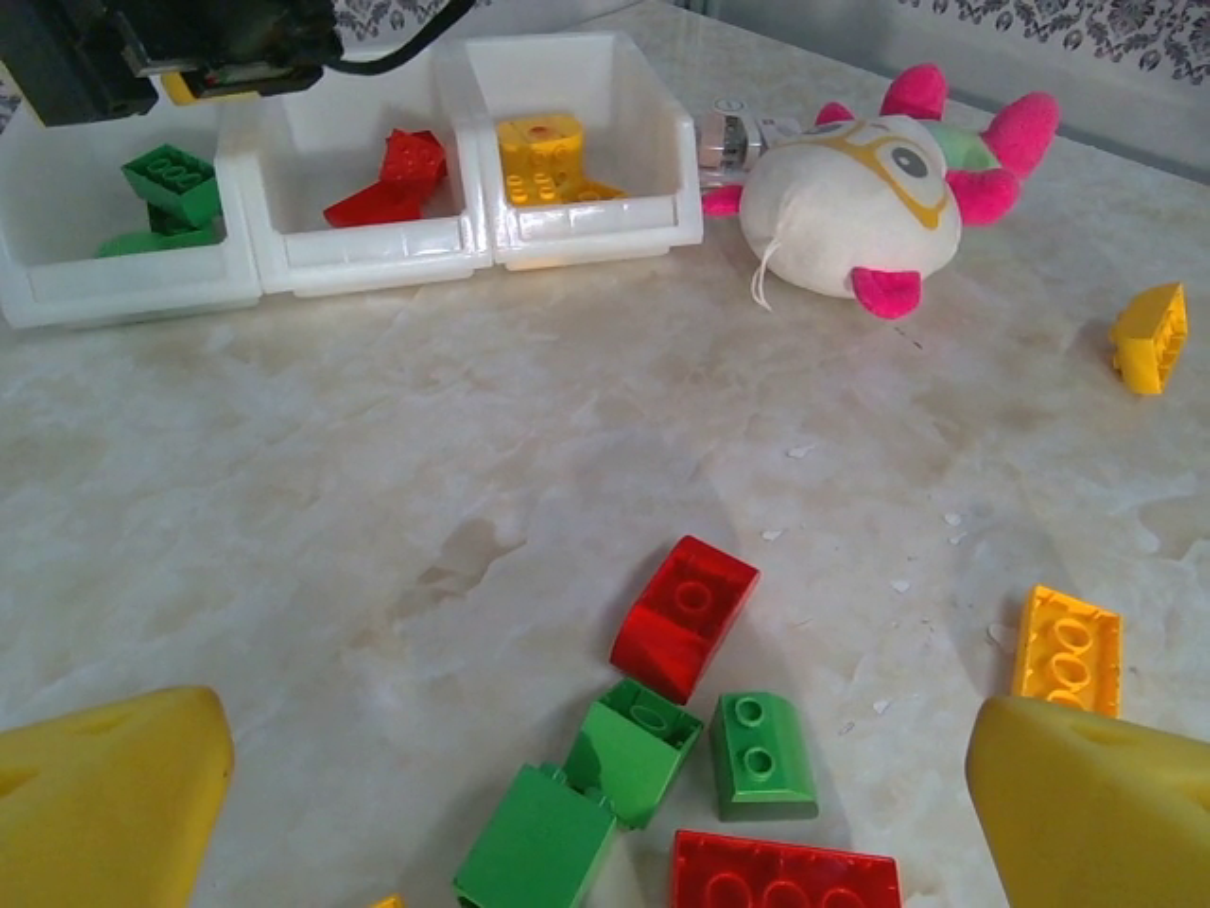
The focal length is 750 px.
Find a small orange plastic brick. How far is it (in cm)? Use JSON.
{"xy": [1069, 651], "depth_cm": 27.0}
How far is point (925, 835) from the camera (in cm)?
23.8
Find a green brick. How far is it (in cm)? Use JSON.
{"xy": [636, 738], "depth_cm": 22.8}
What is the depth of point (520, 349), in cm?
39.7
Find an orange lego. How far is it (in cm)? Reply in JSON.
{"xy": [1148, 335], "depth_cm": 36.0}
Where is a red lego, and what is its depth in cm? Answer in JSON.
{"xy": [687, 610], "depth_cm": 26.9}
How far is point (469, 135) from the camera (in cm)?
39.2
